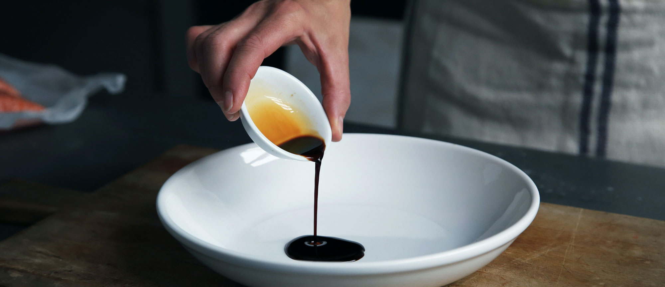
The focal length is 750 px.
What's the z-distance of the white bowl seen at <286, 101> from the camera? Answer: roughly 54.6 cm
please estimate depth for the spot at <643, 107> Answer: roughly 70.4 cm
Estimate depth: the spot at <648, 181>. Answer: roughly 61.6 cm
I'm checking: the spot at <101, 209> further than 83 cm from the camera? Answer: no
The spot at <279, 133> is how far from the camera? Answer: roughly 54.0 cm
